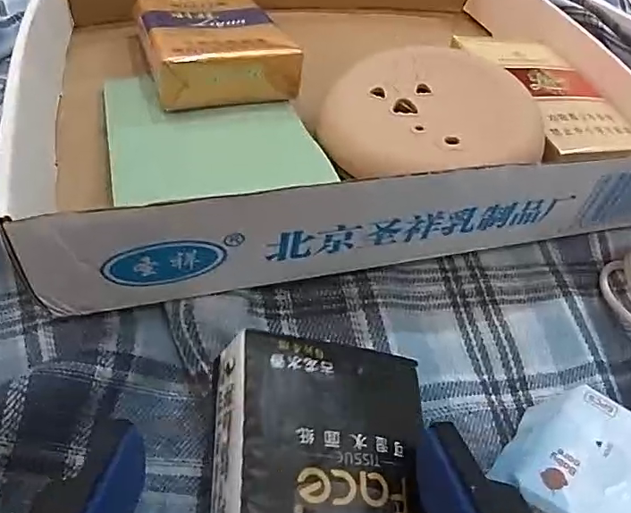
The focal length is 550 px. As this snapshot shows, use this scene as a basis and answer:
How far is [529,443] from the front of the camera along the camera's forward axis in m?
0.120

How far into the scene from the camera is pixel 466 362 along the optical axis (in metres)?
0.157

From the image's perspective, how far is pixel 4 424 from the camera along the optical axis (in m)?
0.107

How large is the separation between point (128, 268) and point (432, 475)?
0.279 feet

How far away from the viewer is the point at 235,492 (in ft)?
0.320

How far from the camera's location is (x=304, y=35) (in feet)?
0.840

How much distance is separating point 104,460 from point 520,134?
161 millimetres

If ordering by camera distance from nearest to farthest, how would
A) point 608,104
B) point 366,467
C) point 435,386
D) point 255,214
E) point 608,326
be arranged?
point 366,467 → point 255,214 → point 435,386 → point 608,326 → point 608,104

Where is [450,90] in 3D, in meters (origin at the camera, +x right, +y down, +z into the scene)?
(0.050, -0.061, 0.192)

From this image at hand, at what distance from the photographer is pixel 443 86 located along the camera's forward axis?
19.3cm

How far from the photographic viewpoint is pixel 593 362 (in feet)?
0.526

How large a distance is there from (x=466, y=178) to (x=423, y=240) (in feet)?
0.086

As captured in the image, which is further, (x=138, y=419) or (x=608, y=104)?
(x=608, y=104)

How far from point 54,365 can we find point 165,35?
0.434 feet

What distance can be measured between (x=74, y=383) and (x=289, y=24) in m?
0.210

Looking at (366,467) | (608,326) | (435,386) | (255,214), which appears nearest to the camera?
(366,467)

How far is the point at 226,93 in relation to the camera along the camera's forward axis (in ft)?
0.627

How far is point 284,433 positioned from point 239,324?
0.046 m

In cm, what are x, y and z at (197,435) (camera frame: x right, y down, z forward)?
(-2.9, 4.5, 13.0)

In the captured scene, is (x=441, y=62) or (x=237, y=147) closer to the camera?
(x=237, y=147)

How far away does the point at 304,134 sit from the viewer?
18.6cm

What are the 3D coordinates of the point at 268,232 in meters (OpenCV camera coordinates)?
(-0.011, -0.006, 0.135)

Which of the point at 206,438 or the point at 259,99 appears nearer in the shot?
the point at 206,438
